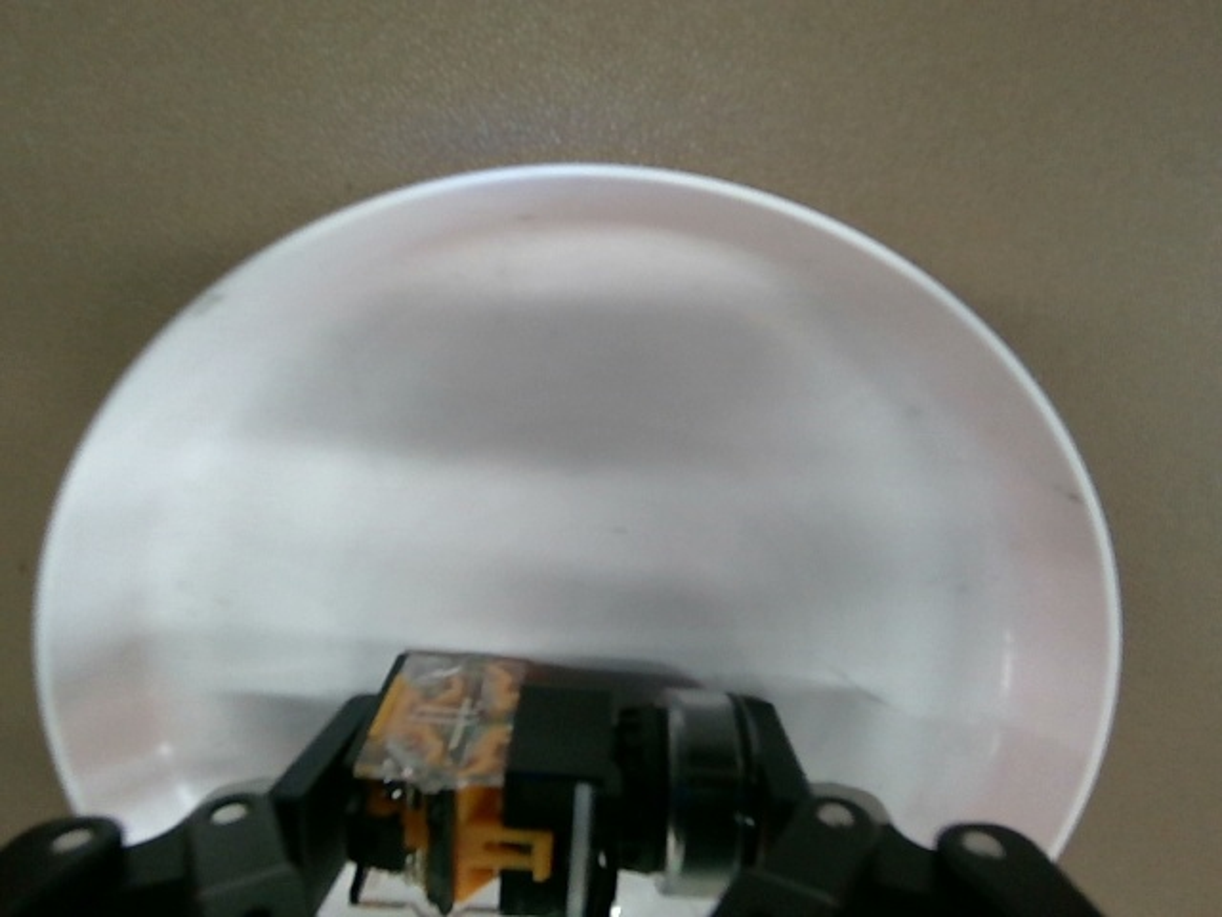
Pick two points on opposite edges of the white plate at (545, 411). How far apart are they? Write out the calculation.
Real size ~ 16.7 cm
Edges: (62, 496), (1098, 513)
Size in the image = sqrt((1098 - 62)**2 + (513 - 496)**2) = 1036 px
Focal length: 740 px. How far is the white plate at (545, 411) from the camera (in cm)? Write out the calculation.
Distance from the camera = focal length * real size / size in the image = 740 * 16.7 / 1036 = 11.9 cm
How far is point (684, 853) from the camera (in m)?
0.121
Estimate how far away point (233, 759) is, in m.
0.148
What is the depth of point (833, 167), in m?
0.123
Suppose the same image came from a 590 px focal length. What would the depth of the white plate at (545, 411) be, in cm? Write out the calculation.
Distance from the camera = focal length * real size / size in the image = 590 * 16.7 / 1036 = 9.5 cm
